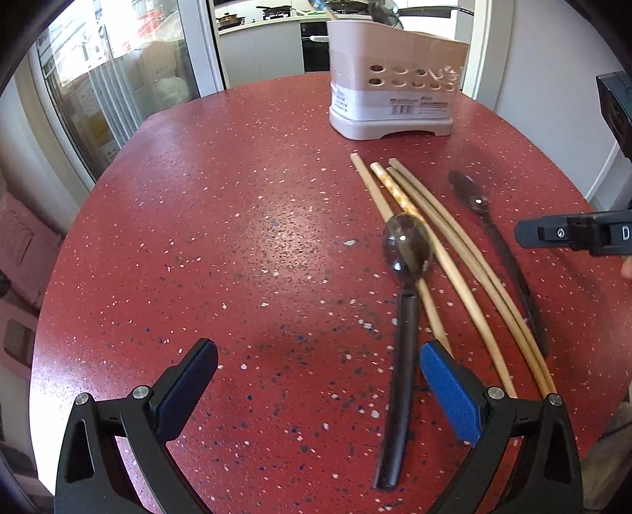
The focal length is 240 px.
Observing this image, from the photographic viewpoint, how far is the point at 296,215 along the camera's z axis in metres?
0.174

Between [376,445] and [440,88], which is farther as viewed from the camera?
[440,88]

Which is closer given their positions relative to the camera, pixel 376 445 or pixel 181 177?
pixel 376 445

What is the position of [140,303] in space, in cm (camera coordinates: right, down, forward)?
(-12.9, 2.4, 14.1)

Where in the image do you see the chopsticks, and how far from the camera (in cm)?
(443, 255), 14.1 cm

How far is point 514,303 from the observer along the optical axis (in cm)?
12.5

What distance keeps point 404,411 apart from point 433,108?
0.945 ft

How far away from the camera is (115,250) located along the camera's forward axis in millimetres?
172

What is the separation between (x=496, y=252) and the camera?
14.8 centimetres

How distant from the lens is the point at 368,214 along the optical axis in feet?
0.559

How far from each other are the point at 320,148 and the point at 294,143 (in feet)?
0.106

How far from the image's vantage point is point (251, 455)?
0.092 metres

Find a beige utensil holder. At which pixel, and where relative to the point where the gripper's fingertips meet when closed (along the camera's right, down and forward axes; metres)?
[395,79], offset (0.074, -0.219, 0.044)

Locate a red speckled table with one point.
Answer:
(198, 237)

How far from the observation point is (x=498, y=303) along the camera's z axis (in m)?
0.122

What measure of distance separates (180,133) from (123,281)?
27.6 centimetres

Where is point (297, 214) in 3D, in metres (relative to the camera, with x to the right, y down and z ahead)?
(-0.016, -0.041, 0.174)

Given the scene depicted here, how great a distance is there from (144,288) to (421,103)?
1.028 ft

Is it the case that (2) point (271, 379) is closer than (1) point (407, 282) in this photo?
Yes

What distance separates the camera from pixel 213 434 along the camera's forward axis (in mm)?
97
